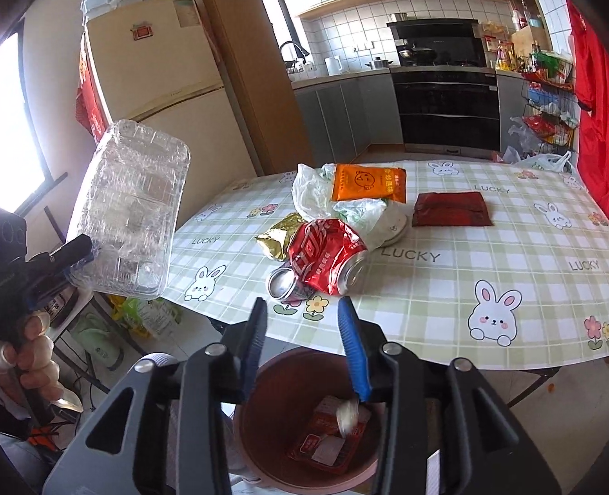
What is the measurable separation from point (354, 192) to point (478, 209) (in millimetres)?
244

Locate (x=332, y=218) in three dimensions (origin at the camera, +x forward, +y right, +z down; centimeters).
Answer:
(33.1, 3.9, -4.0)

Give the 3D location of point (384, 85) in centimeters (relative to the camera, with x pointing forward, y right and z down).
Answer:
(165.1, 69.3, -139.2)

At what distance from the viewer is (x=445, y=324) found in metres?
0.241

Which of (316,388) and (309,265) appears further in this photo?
(316,388)

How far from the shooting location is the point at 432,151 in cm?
182.2

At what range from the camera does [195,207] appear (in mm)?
814

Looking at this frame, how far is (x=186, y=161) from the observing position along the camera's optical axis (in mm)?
230

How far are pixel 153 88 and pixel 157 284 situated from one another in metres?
0.768

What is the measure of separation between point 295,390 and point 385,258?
318 mm

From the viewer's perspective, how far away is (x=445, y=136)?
166.9 cm

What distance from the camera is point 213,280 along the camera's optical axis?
432mm

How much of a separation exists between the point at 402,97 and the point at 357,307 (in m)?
2.063

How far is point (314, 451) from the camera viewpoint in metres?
0.359

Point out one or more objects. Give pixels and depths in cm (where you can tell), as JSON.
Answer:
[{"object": "orange packet", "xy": [366, 184], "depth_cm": 35.9}, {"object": "crushed red can", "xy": [325, 260], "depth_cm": 33.4}, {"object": "pink bin", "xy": [263, 456]}, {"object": "fridge", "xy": [165, 83], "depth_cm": 59.0}, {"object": "wrapped white plastic fork", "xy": [347, 415], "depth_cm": 43.1}, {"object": "table", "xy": [478, 245], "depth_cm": 31.4}]

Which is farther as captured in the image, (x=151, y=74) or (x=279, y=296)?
(x=151, y=74)

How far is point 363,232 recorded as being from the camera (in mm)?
333

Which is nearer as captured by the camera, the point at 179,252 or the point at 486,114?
the point at 179,252
